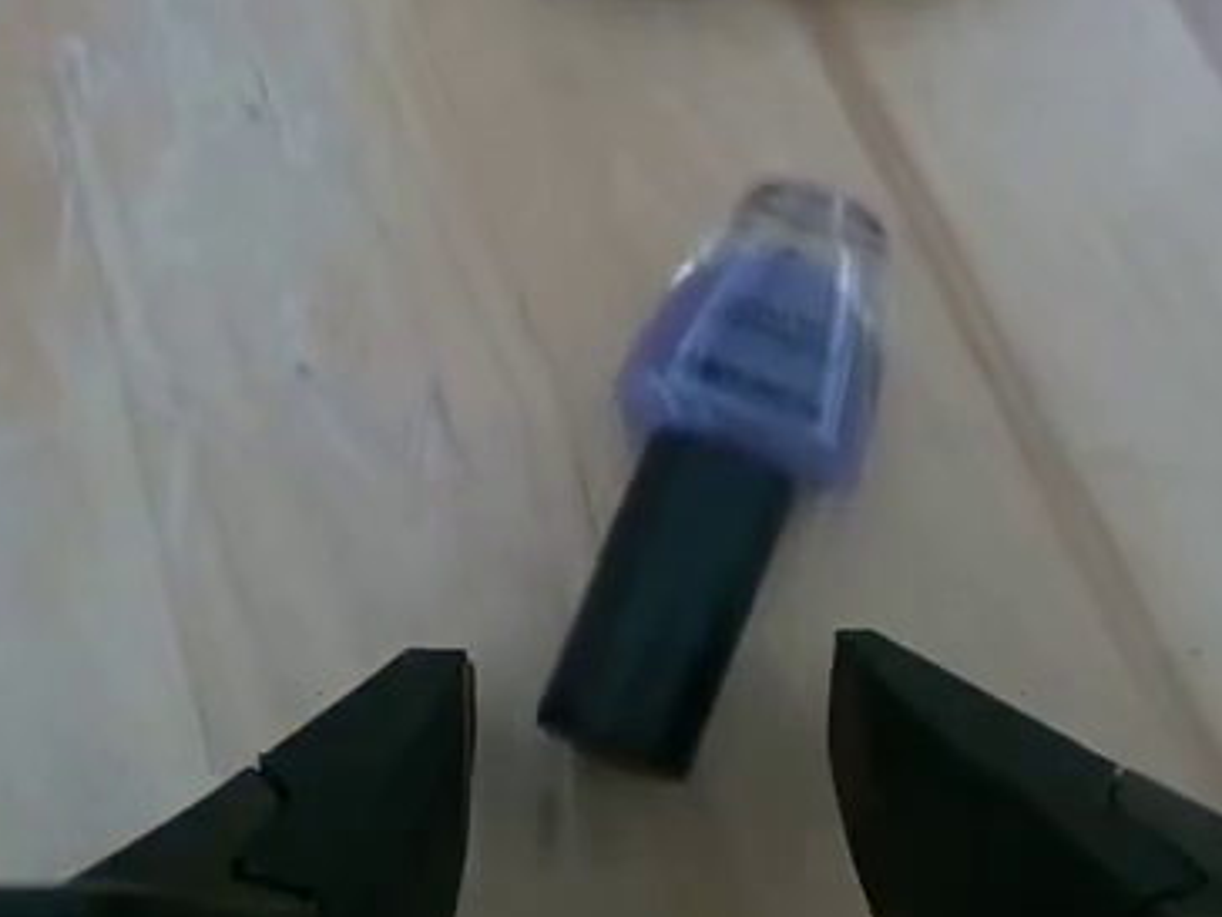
At full length, the black cylindrical cap at <696, 522> measures close to 3 cm.
